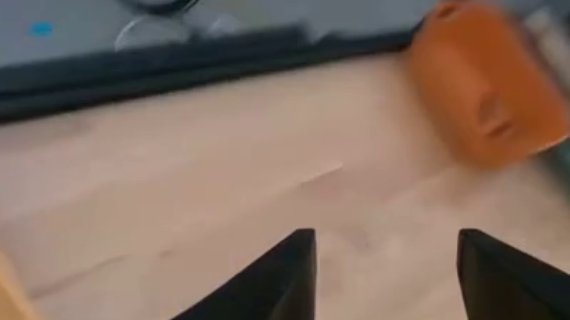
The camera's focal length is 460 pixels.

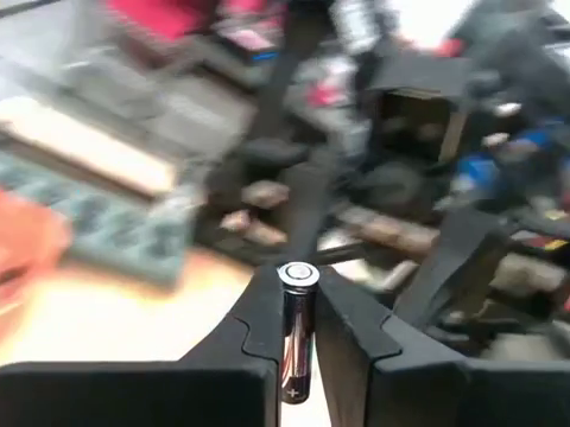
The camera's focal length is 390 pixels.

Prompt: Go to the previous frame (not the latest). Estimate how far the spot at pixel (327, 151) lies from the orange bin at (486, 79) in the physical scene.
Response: 29.6 centimeters

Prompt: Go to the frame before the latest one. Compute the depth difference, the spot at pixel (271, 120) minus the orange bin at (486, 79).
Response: -17.0 centimeters

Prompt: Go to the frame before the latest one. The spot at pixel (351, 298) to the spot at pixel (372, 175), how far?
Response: 12.5 centimeters

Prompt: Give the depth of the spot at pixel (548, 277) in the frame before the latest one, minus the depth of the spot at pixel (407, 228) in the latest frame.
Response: -13.8 centimeters

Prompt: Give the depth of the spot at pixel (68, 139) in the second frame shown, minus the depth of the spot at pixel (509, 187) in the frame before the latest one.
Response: 15.1 centimeters

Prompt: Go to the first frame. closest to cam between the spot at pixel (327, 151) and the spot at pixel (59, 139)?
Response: the spot at pixel (59, 139)

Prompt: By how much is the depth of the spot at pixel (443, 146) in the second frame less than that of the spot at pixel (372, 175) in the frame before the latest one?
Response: 23.6 centimeters

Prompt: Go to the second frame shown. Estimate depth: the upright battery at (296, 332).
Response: 9.5 centimeters

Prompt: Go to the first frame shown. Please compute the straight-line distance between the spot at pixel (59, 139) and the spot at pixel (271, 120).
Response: 16.4 centimeters

